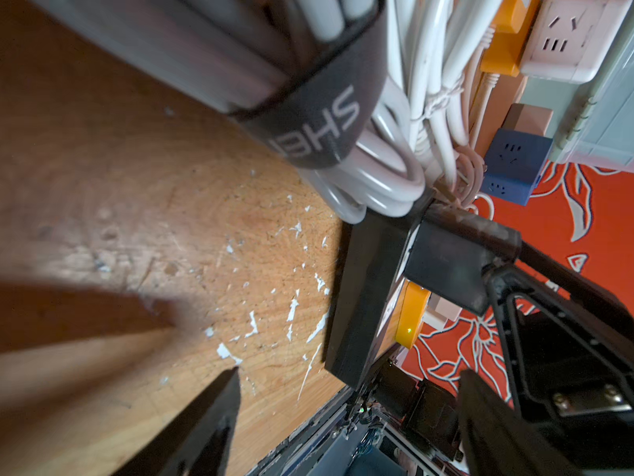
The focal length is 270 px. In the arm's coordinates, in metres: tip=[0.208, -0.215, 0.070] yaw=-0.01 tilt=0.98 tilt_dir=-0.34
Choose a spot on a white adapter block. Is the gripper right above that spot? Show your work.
White adapter block: at (575, 28)
Spot straight below the gripper: (249, 304)
Gap right in the picture ≈ 0.285 m
Gap up in the picture ≈ 0.070 m
Picture right, in the arm's axes = (cos(yaw), sin(yaw)) = (cos(-0.01), sin(-0.01)) = (1.000, -0.010)
Picture up, in the arm's axes = (-sin(yaw), cos(yaw)) = (0.010, 1.000)
Move = gap right · picture right + gap up · picture up = 0.285 · (1.000, -0.010) + 0.070 · (0.010, 1.000) = (0.286, 0.067) m
New position = tip + move = (0.208, -0.215) + (0.286, 0.067) = (0.494, -0.148) m
Distance to move = √(0.286² + 0.067²) = 0.294 m
Lined up (within 0.02 m)? 0.294 ≥ 0.02, so no
